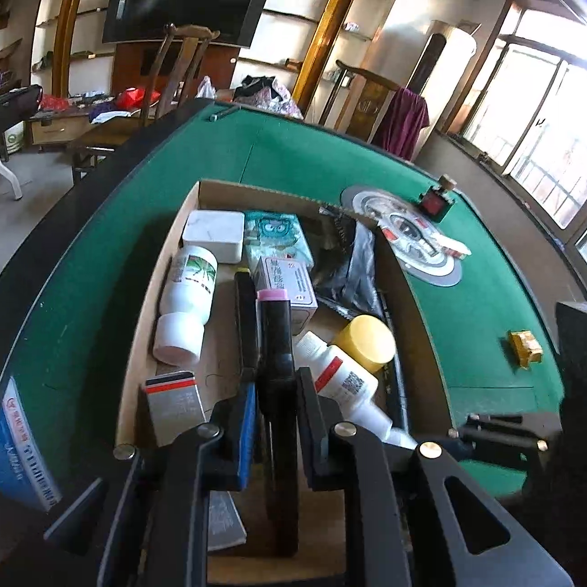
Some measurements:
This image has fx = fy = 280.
Input: Width across the white bottle at (x=185, y=304), please. Answer in centimeters. Just the number.
Output: 3.2
Input: Which is closest to the camera between the white bottle at (x=185, y=304) and the round grey disc at (x=406, y=229)?
Output: white bottle
